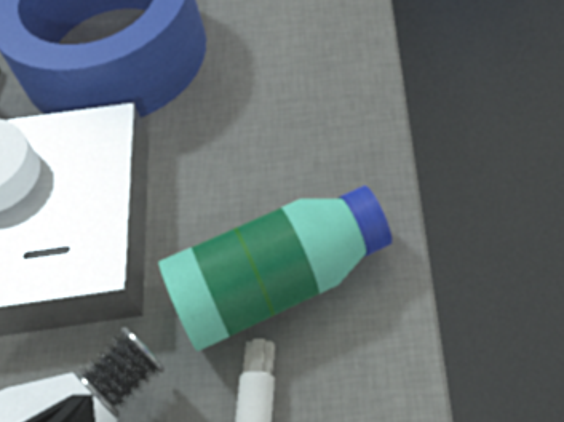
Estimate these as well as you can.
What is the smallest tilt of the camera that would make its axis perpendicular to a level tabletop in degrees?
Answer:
32°
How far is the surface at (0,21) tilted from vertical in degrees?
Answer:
90°
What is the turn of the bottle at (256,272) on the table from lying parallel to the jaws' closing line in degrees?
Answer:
25°
